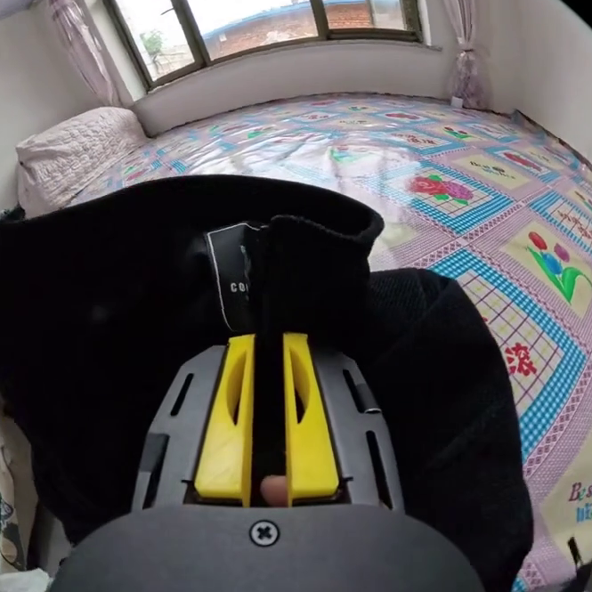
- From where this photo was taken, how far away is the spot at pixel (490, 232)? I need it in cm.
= 33
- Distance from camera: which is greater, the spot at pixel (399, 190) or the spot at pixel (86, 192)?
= spot at pixel (86, 192)
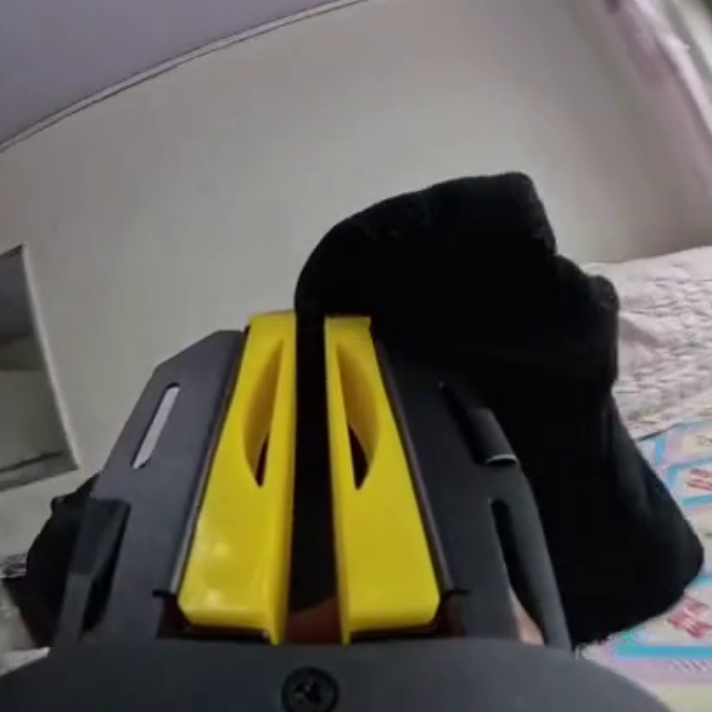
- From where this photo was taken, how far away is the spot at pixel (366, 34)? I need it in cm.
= 188
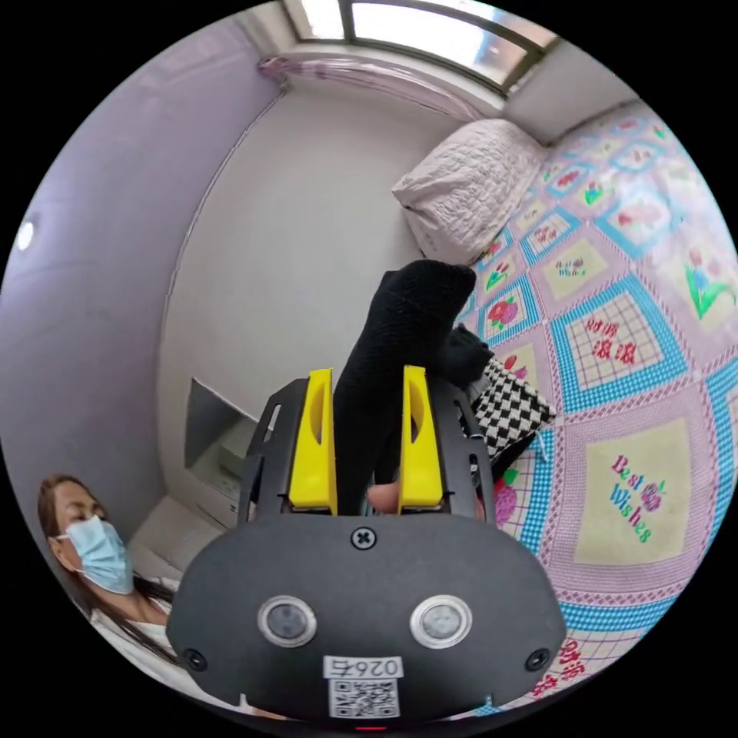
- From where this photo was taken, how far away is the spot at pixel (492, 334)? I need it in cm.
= 57
